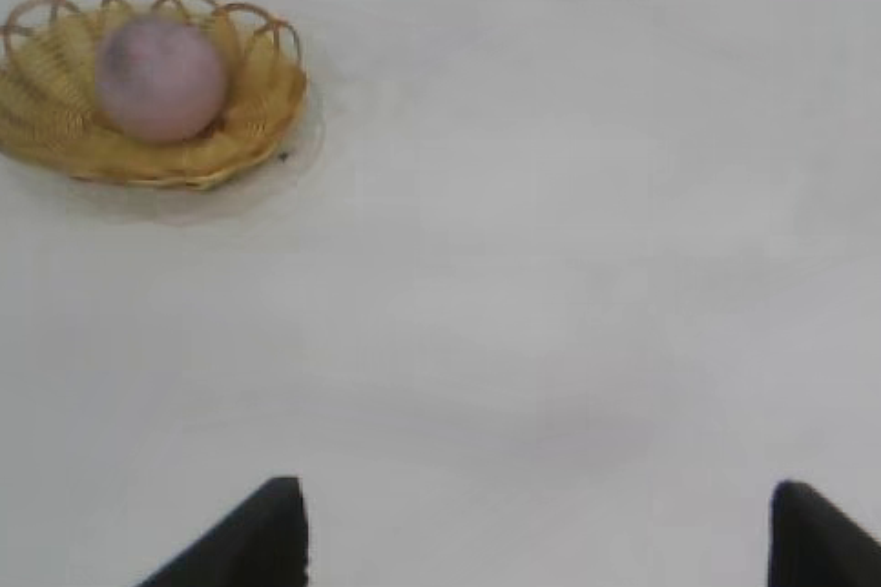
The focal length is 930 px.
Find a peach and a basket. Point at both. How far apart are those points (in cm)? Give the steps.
Peach: pixel (161, 75), depth ≈ 45.8 cm
Basket: pixel (26, 106), depth ≈ 49.0 cm
Gap in the image plane ≈ 8.3 cm
Depth gap = 49.0 - 45.8 = 3.2 cm
Total distance = √(gap in the image plane² + depth gap²) = √(8.3² + 3.2²) = 8.9 cm
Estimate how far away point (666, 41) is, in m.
0.525
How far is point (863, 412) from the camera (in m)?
0.404
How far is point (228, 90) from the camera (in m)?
0.500
